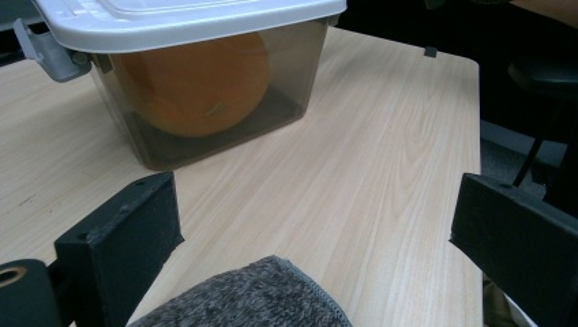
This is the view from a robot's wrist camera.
Query: Give me the depth of pixel 318,81. No need to be exact.
Result: Roughly 43 cm.
Query: Guess how far pixel 286,296 is from the lens. No need to be exact.
Result: Pixel 286,296 sits about 16 cm away.
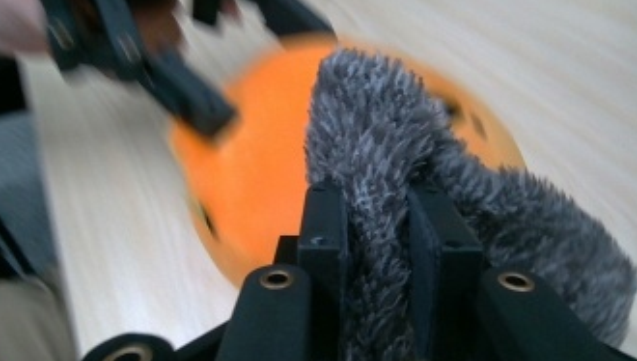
Query: Give me the depth of pixel 498,290. No need to be exact.
Result: Roughly 6 cm.
Query: Guess how far pixel 107,236 is from the lens. No need to be exact.
Result: Pixel 107,236 sits about 24 cm away.
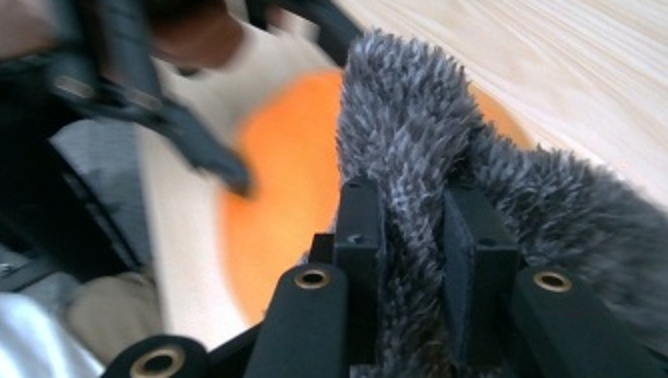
Query: Give me the depth of pixel 565,141. No need to be exact.
Result: Roughly 22 cm.
Query: Guess how far pixel 525,63 is from the lens. No need to be exact.
Result: Pixel 525,63 sits about 26 cm away.
